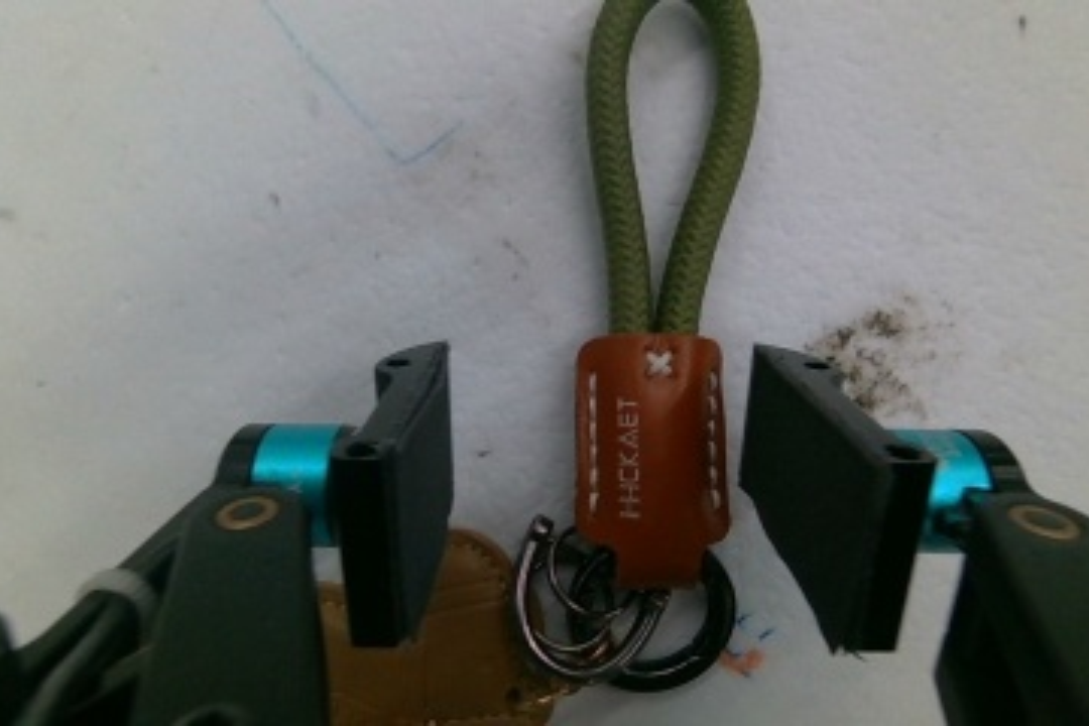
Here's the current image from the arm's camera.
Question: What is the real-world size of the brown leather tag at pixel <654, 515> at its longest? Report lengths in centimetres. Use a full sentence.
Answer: End to end, the brown leather tag at pixel <654, 515> spans about 3.9cm.

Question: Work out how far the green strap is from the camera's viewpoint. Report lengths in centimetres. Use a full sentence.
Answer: The green strap sits 10.8cm from the camera.

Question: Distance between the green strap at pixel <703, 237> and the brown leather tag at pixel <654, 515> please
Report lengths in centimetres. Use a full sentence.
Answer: The straight-line distance between the green strap at pixel <703, 237> and the brown leather tag at pixel <654, 515> is 4.6cm.

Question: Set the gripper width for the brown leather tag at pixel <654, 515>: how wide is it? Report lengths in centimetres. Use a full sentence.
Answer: Width-wise, the brown leather tag at pixel <654, 515> comes in at 2.3cm.

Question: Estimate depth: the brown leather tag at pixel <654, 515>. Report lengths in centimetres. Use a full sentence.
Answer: The brown leather tag at pixel <654, 515> appears at a camera distance of 10.0cm.

